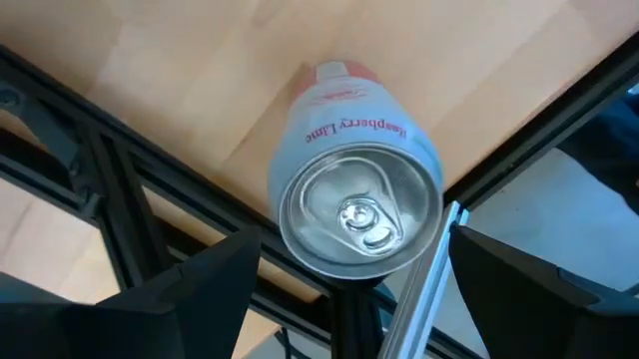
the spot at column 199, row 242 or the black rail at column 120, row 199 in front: the black rail at column 120, row 199
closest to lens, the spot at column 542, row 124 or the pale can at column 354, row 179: the pale can at column 354, row 179
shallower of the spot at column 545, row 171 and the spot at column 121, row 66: the spot at column 121, row 66
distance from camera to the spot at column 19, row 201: 25 centimeters
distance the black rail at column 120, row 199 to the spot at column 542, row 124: 28 centimeters
